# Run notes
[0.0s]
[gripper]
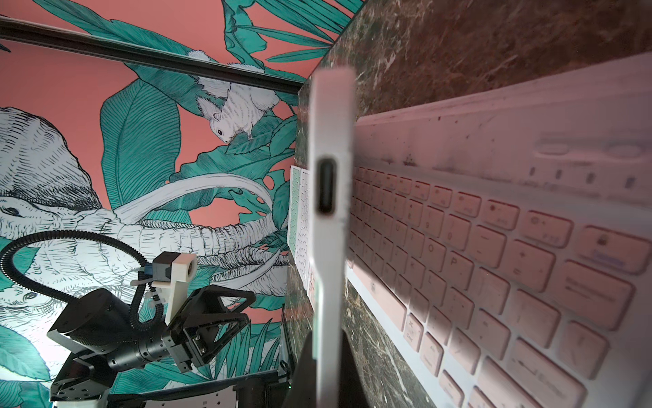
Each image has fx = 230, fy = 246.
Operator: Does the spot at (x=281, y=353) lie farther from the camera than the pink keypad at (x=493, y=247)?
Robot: yes
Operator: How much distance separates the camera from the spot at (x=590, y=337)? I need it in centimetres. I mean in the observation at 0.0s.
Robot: 6.9 centimetres
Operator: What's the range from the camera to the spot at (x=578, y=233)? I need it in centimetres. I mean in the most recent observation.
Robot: 7.2 centimetres
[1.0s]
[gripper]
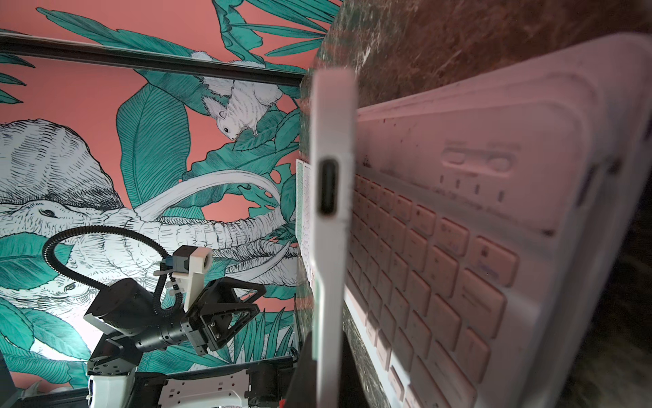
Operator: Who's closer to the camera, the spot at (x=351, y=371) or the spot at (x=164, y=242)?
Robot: the spot at (x=351, y=371)
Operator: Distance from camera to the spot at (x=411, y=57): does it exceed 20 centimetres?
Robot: no
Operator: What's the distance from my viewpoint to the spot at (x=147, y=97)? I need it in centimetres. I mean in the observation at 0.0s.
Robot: 63.2 centimetres
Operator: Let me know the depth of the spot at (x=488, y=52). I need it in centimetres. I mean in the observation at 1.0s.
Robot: 10.3 centimetres
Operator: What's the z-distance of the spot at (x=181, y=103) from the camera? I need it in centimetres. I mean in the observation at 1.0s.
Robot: 67.9 centimetres
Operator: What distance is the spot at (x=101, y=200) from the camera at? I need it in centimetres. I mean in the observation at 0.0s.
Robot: 64.1 centimetres
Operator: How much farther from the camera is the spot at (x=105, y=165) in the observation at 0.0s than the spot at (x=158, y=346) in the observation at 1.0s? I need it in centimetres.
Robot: 27.3 centimetres
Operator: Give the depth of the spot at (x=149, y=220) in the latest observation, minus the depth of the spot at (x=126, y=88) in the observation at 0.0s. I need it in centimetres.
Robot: 10.9 centimetres
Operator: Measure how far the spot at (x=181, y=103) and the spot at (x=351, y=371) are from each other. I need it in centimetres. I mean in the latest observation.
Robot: 81.9 centimetres
